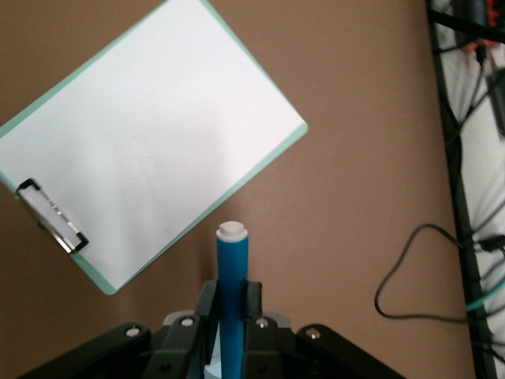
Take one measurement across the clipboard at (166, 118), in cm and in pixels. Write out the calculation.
Actual size ≈ 28.5 cm
Edges: (58, 209), (248, 51)
Apparent size = √((248 − 58)² + (209 − 51)²) = 247 px
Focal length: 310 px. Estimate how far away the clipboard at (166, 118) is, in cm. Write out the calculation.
Depth = focal length × actual size / apparent size = 310 × 28.5 / 247 = 35.8 cm
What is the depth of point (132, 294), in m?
0.353
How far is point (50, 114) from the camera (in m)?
0.341
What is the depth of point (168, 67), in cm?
35.4
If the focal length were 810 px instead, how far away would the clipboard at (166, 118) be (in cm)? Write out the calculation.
Depth = focal length × actual size / apparent size = 810 × 28.5 / 247 = 93.5 cm
